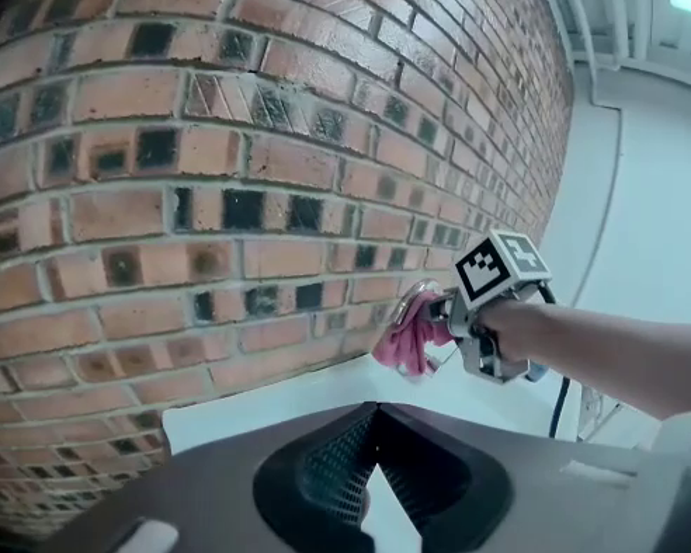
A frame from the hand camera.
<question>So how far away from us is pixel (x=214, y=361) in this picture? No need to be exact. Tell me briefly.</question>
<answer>The distance between the lens and pixel (x=214, y=361) is 273 millimeters.</answer>
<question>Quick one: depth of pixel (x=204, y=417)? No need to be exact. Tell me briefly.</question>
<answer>The camera sees pixel (x=204, y=417) at a depth of 260 millimeters.</answer>
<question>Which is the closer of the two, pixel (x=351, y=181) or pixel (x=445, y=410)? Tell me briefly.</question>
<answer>In the comparison between pixel (x=351, y=181) and pixel (x=445, y=410), the closer to the camera is pixel (x=351, y=181).</answer>
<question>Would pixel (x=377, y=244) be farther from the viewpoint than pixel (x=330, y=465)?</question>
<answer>Yes</answer>
